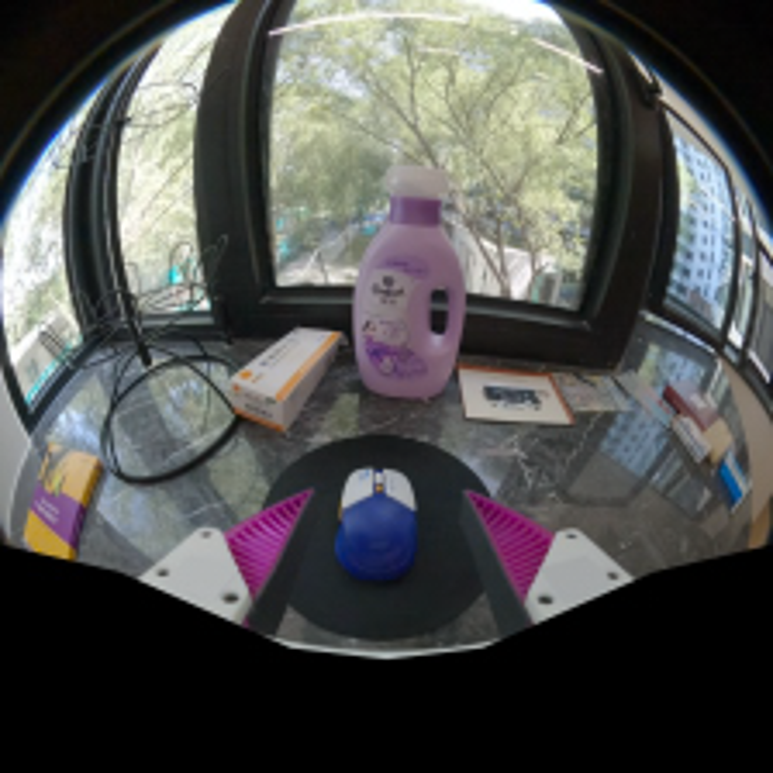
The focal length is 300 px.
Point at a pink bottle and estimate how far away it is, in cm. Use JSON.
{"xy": [412, 257], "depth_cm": 27.7}
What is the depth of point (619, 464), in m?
0.292
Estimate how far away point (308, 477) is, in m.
0.281
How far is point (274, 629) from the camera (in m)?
0.067
